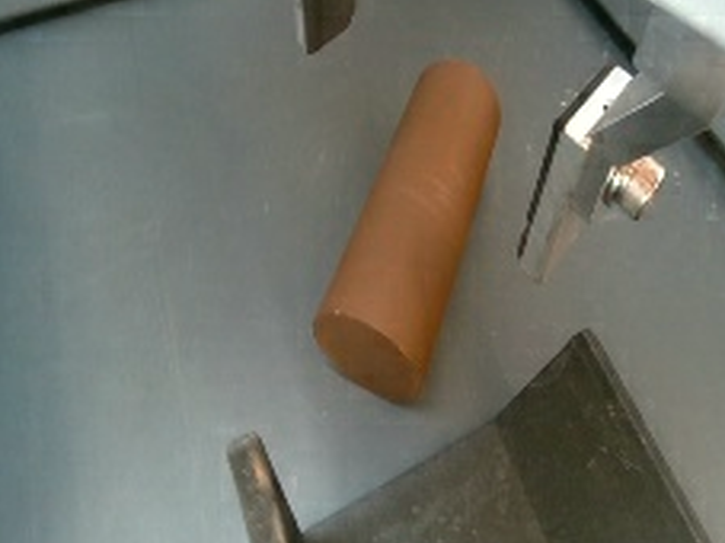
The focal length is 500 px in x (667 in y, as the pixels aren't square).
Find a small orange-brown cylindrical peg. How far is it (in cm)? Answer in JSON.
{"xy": [378, 321], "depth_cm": 15.4}
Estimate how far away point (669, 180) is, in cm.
23.4
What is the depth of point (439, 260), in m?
0.17
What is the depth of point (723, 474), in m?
0.17
